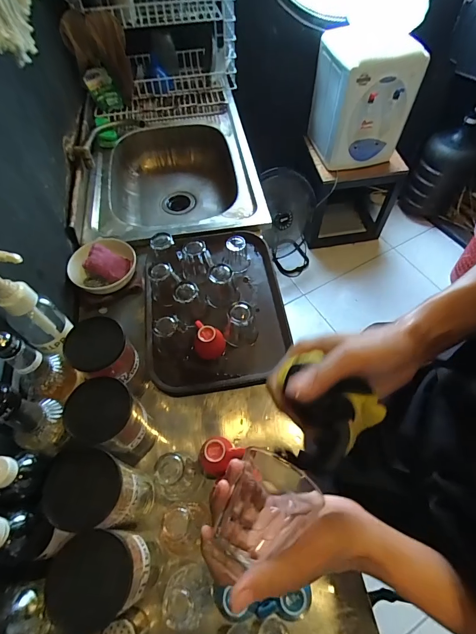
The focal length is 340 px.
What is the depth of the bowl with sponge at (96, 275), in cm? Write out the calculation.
Edges: (66, 267), (136, 267)
Physical size ≈ 15.9 cm
Size in pixels = 136 − 66 = 70 px
Depth = focal length × physical size ÷ size in pixels = 340 × 15.9 ÷ 70 = 77.2 cm
